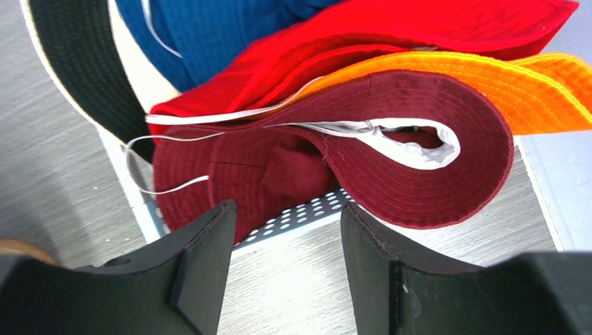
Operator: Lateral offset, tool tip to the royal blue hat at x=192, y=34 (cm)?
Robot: 7.1cm to the left to line up with the royal blue hat at x=192, y=34.
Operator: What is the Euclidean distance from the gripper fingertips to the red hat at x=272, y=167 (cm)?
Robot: approx 10.9cm
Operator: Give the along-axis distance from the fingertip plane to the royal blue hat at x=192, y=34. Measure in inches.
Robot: Estimated 5.5in.
